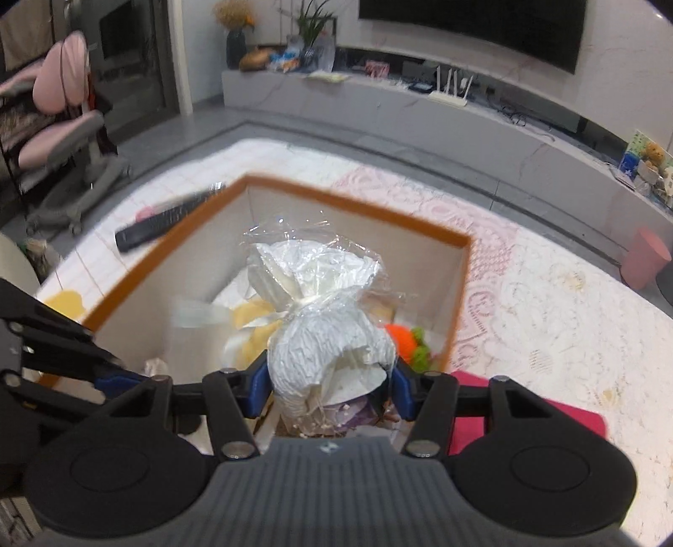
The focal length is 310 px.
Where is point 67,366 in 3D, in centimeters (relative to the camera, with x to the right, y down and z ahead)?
(-13.1, 4.1, 11.1)

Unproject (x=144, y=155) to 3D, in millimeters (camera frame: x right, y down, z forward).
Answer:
(-1111, -756, 1508)

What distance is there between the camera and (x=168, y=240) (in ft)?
0.70

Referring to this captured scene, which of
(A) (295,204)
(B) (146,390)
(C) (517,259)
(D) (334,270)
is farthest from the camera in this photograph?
(C) (517,259)

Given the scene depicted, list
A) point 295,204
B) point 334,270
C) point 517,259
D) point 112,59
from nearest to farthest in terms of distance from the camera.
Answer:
point 334,270, point 295,204, point 517,259, point 112,59

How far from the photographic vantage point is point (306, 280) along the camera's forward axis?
0.14 metres

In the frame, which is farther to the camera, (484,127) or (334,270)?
(484,127)

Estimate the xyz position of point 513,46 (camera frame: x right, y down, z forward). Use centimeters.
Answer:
(87.2, -114.6, 100.2)

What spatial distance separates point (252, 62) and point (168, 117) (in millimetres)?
801

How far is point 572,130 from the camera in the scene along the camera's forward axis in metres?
1.18

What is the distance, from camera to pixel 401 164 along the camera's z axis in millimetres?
1425

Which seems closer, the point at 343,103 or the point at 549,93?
the point at 549,93

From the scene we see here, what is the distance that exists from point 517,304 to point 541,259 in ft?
0.39

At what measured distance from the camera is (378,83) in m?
1.48

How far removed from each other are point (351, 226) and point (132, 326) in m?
0.20

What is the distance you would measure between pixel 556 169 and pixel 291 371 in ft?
5.33

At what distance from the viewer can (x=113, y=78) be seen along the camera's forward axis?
1465 millimetres

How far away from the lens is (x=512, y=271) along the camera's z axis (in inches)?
14.38

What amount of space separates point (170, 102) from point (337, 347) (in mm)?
2613

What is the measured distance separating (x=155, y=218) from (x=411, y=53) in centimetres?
172.1

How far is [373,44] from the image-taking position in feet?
4.82

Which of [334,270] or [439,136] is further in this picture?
[439,136]

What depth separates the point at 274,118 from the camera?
183.2 centimetres
